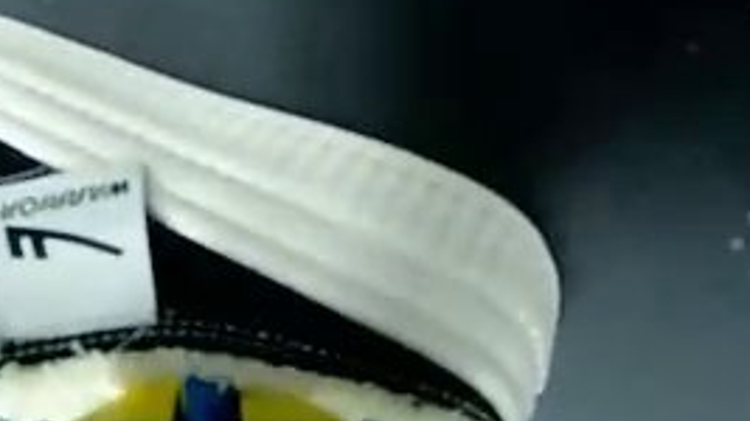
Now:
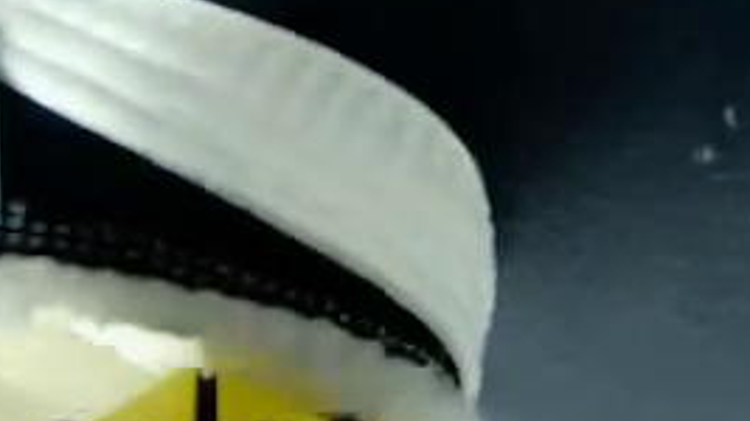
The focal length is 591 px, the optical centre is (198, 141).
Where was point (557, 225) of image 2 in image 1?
[617, 279]
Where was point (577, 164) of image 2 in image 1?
[625, 242]
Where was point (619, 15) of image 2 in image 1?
[648, 137]
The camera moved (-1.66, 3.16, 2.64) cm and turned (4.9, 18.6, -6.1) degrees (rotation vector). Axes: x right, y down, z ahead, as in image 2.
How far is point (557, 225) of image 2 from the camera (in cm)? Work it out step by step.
Same point in image 1: (617, 279)
Lens distortion: too large to triangulate
Estimated depth ≈ 9.2 cm
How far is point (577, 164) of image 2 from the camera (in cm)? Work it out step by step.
Same point in image 1: (625, 242)
Lens distortion: too large to triangulate
Estimated depth ≈ 8.5 cm
